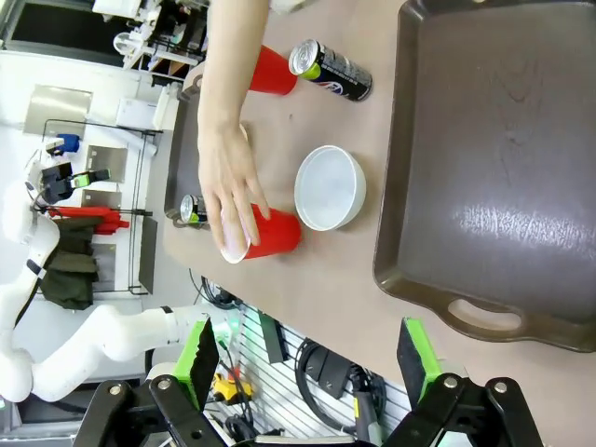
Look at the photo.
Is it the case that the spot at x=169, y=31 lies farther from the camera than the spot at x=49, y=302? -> No.
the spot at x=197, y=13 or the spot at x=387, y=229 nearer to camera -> spot at x=387, y=229
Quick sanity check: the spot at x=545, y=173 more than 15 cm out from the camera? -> Yes.
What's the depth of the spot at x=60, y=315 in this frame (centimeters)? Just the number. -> 370
